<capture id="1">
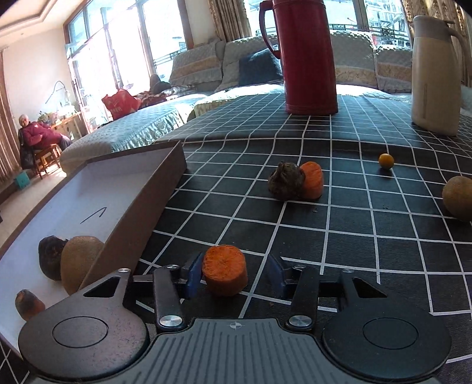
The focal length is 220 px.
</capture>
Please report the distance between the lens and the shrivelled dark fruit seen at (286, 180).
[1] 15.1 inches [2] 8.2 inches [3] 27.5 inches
[2]
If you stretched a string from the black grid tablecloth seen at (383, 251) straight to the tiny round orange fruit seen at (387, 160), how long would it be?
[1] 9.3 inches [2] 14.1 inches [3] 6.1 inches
[3]
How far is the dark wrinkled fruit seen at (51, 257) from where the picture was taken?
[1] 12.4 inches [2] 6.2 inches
[2]
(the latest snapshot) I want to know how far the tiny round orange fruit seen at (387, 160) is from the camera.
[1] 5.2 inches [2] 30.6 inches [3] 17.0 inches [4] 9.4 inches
[4]
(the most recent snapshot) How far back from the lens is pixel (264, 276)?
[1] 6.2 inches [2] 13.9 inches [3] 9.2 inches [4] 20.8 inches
[1]
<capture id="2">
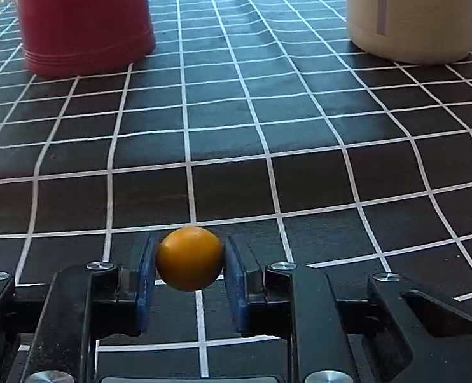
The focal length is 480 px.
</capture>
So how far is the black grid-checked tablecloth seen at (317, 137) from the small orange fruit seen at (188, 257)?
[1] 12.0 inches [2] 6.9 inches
[2]
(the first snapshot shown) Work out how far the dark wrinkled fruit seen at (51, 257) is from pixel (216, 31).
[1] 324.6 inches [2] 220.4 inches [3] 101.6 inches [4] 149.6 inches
[3]
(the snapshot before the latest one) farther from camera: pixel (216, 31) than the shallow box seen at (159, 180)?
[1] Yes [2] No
[1]
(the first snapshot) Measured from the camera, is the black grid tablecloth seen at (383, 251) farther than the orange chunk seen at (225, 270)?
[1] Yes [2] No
[1]
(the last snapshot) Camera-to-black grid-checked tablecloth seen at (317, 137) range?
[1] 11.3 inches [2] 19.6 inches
[1]
